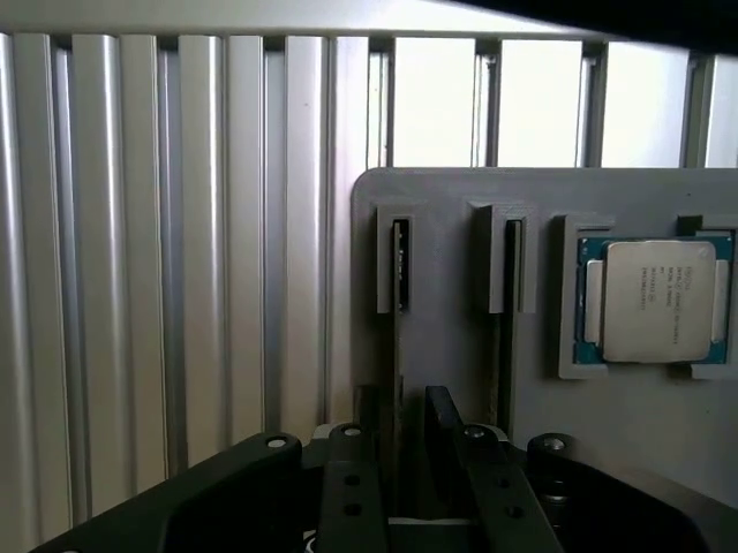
Work out how far the square silver processor chip seen at (660, 300) is from the camera's viewpoint. Roughly is fine.
~15 centimeters.
Judging from the image, how far is the square silver processor chip seen at (660, 300) from the grey moulded holder plate seen at (449, 346)? Roughly is fine.
~7 centimeters.
Checking: how far is the spot at pixel (535, 177) from my camera right now? Roughly is fine.
~17 centimeters.
How far back from the lens is the grey moulded holder plate seen at (449, 346)? Roughly is fine.
~17 centimeters.
Say how far the spot at pixel (667, 380) is from the spot at pixel (174, 203). Roughly is fine.
~20 centimeters.
